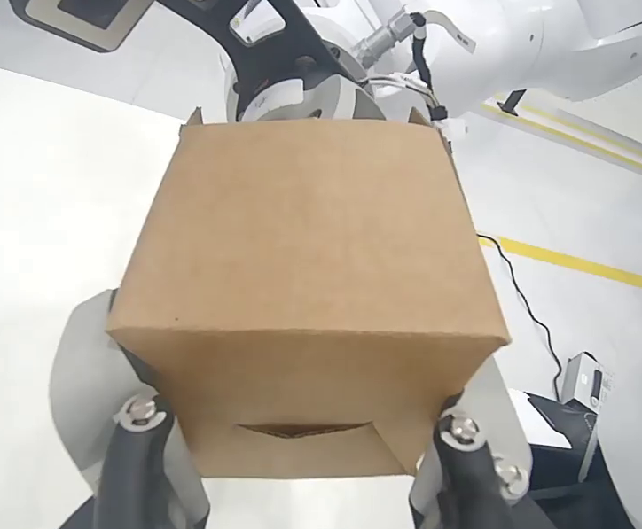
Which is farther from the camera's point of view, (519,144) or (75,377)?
(519,144)

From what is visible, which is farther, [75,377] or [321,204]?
[321,204]

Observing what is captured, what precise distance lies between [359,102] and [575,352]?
1720mm

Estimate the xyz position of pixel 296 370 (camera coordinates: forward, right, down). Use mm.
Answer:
(89, -5, 23)

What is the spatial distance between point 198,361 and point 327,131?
0.269 ft

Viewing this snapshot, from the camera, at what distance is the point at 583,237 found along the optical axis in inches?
87.84

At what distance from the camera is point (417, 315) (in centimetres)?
8.5

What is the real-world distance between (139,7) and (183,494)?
0.452ft

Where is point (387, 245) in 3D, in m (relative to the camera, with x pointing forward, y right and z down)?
(0.097, 0.015, -0.004)

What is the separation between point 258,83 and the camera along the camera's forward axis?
20.0cm

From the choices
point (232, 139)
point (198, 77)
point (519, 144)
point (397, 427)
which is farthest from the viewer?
point (519, 144)

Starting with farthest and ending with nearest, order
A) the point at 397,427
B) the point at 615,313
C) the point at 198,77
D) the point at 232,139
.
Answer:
the point at 198,77, the point at 615,313, the point at 232,139, the point at 397,427

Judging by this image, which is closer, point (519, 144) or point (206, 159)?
point (206, 159)

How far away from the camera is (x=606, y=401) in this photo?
464 millimetres

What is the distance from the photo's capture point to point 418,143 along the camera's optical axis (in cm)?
13.2

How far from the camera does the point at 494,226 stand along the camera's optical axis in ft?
6.573

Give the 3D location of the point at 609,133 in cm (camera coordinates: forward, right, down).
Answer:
(345.8, 225.7, -102.5)

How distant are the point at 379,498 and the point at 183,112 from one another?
1.817 meters

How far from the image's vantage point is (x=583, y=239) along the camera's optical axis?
219.9 centimetres

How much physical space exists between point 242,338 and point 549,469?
84.4 cm

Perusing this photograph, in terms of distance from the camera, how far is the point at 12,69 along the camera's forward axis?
5.385 ft

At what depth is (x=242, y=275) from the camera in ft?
0.295

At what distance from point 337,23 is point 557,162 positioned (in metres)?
3.042
